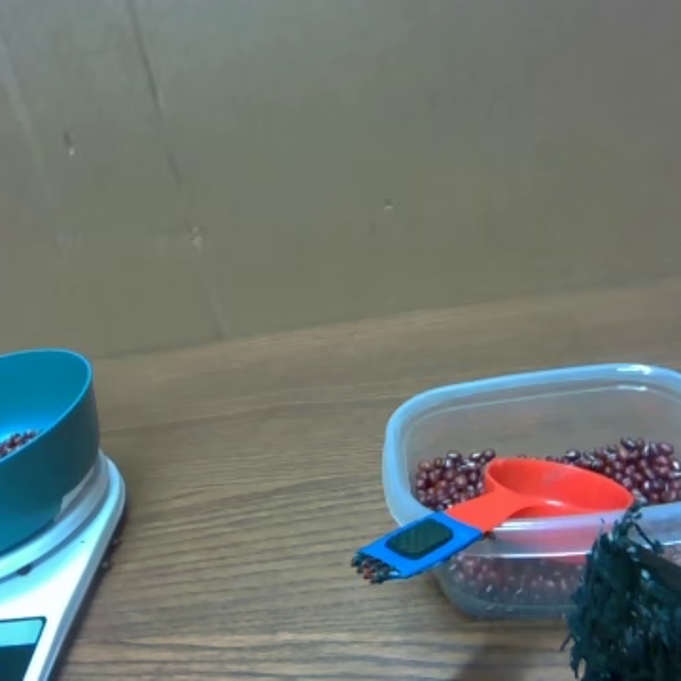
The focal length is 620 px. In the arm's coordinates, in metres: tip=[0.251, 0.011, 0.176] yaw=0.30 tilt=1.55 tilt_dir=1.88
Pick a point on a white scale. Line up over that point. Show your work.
White scale: pixel (42, 576)
Going straight down, the gripper lands: below the image
Error right in the image ≈ -0.178 m
Error up in the image ≈ 0.184 m
Image right, in the arm's axes = (cos(yaw), sin(yaw)) = (cos(0.30), sin(0.30)) = (0.955, 0.296)
Image up, in the arm's axes = (-sin(yaw), cos(yaw)) = (-0.296, 0.955)
Move = error right * image right + error up * image up = -0.178 * (0.955, 0.296) + 0.184 * (-0.296, 0.955) = (-0.224, 0.123) m
Target = tip + move = (0.251, 0.011) + (-0.224, 0.123) = (0.027, 0.134) m
Distance to move = sqrt((-0.224)^2 + 0.123^2) = 0.256 m
Lined up before moving (within 0.02 m)? 0.256 >= 0.02, so no
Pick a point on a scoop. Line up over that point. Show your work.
Scoop: pixel (540, 488)
Going straight down, the gripper lands: below the image
Error right in the image ≈ 0.091 m
Error up in the image ≈ 0.155 m
Image right, in the arm's axes = (cos(yaw), sin(yaw)) = (cos(0.30), sin(0.30)) = (0.955, 0.296)
Image up, in the arm's axes = (-sin(yaw), cos(yaw)) = (-0.296, 0.955)
Move = error right * image right + error up * image up = 0.091 * (0.955, 0.296) + 0.155 * (-0.296, 0.955) = (0.041, 0.175) m
Target = tip + move = (0.251, 0.011) + (0.041, 0.175) = (0.292, 0.186) m
Distance to move = sqrt(0.041^2 + 0.175^2) = 0.180 m
Lined up before moving (within 0.02 m)? 0.180 >= 0.02, so no
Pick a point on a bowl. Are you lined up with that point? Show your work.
Bowl: pixel (21, 390)
Going straight down, the gripper lands: below the image
Error right in the image ≈ -0.223 m
Error up in the image ≈ 0.313 m
Image right, in the arm's axes = (cos(yaw), sin(yaw)) = (cos(0.30), sin(0.30)) = (0.955, 0.296)
Image up, in the arm's axes = (-sin(yaw), cos(yaw)) = (-0.296, 0.955)
Move = error right * image right + error up * image up = -0.223 * (0.955, 0.296) + 0.313 * (-0.296, 0.955) = (-0.306, 0.233) m
Target = tip + move = (0.251, 0.011) + (-0.306, 0.233) = (-0.055, 0.244) m
Distance to move = sqrt((-0.306)^2 + 0.233^2) = 0.385 m
Lined up (within 0.02 m)? 0.385 >= 0.02, so no
